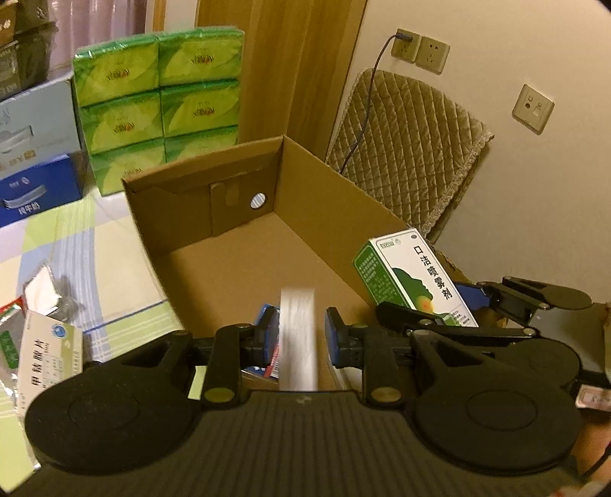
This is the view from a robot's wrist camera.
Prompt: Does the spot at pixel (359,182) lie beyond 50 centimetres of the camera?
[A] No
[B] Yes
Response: B

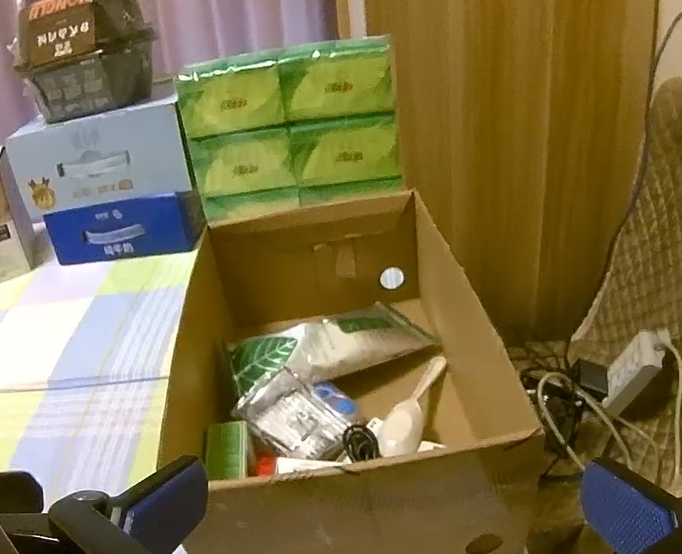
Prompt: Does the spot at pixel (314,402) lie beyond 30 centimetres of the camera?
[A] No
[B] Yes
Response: B

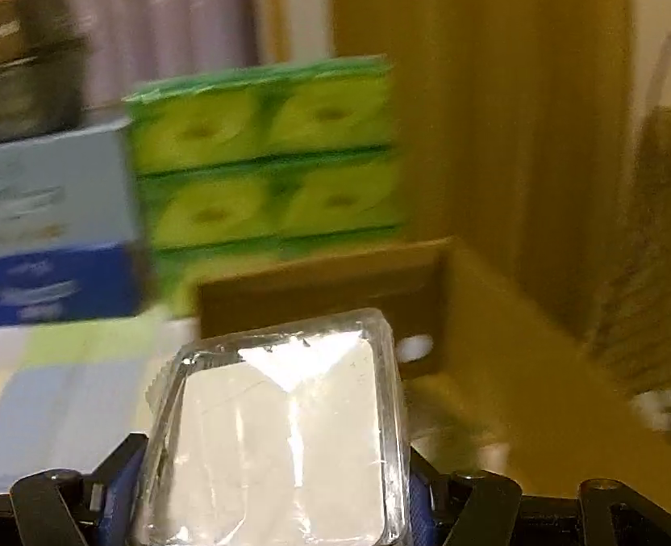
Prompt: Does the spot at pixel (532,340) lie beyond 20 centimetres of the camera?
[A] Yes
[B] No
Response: A

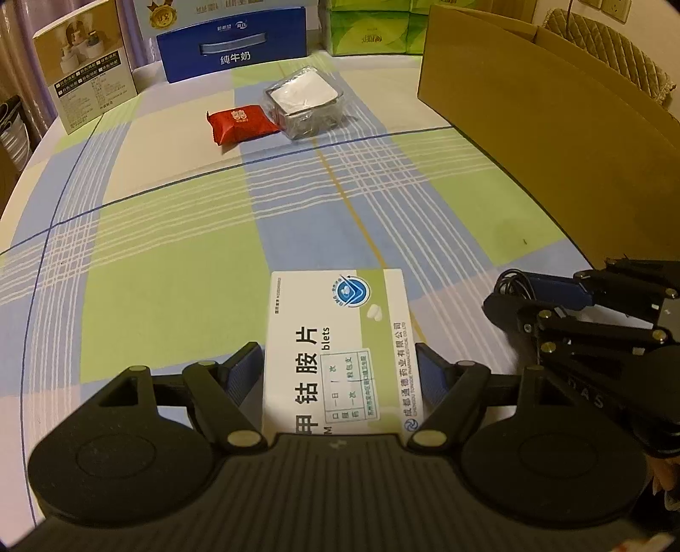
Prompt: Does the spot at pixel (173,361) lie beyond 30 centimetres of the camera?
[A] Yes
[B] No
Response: B

